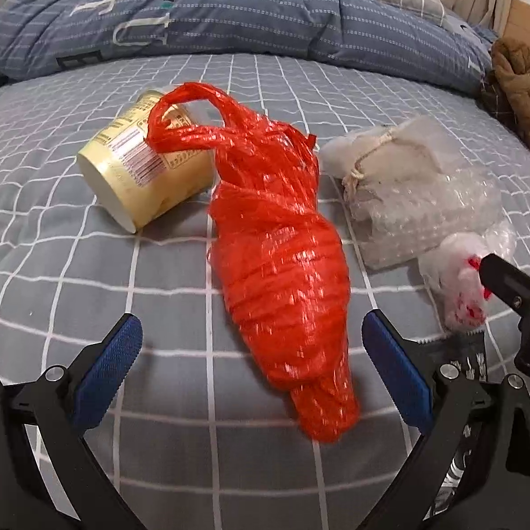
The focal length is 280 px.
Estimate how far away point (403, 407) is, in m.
0.067
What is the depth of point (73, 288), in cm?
14.4
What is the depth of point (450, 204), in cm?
14.6
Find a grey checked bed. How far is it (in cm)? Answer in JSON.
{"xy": [28, 270], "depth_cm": 14.6}
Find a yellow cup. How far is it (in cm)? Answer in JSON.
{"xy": [136, 171], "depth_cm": 13.5}
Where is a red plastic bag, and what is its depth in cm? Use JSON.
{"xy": [279, 256], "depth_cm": 11.7}
